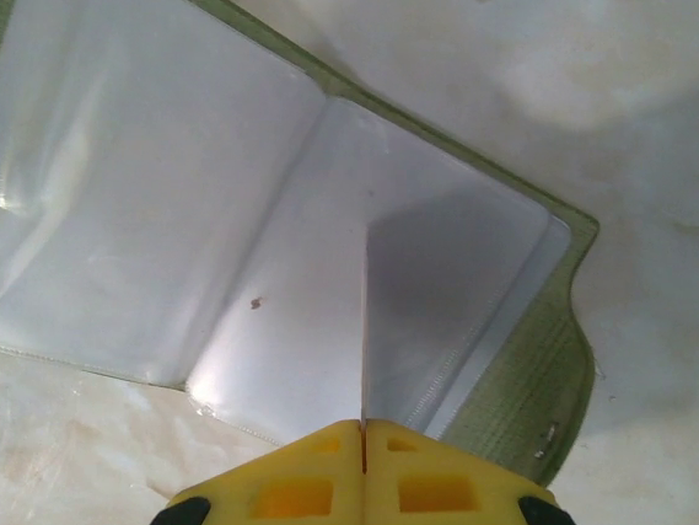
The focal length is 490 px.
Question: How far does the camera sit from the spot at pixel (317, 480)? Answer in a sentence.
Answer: From the viewpoint of this photo, the spot at pixel (317, 480) is 0.070m away.

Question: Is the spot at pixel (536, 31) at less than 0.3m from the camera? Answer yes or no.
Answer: yes

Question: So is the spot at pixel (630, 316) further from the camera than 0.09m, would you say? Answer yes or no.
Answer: yes

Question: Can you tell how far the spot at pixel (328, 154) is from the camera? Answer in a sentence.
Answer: Along the camera's viewing axis, the spot at pixel (328, 154) is 0.131m out.

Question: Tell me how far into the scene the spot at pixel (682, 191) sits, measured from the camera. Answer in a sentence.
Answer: The spot at pixel (682, 191) is at a depth of 0.129m.

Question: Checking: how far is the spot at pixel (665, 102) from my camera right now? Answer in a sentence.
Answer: In camera coordinates, the spot at pixel (665, 102) has a depth of 0.126m.

